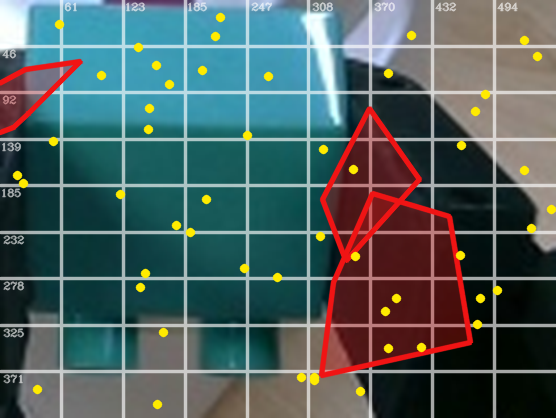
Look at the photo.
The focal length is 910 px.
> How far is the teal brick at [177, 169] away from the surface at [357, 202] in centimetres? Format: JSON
{"value_cm": 1.9}
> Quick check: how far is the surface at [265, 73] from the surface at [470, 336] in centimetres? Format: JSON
{"value_cm": 3.4}
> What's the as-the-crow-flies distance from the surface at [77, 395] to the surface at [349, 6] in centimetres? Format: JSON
{"value_cm": 10.1}
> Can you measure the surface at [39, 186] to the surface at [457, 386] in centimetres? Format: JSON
{"value_cm": 4.5}
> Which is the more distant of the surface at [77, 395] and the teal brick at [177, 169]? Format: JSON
{"value": "surface at [77, 395]"}
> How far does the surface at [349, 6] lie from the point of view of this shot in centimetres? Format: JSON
{"value_cm": 18.5}
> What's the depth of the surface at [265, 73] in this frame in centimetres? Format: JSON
{"value_cm": 9.9}
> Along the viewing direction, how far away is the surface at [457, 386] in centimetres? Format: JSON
{"value_cm": 8.6}
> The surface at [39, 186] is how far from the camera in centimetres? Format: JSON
{"value_cm": 9.4}
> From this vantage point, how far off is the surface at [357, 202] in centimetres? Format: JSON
{"value_cm": 9.5}
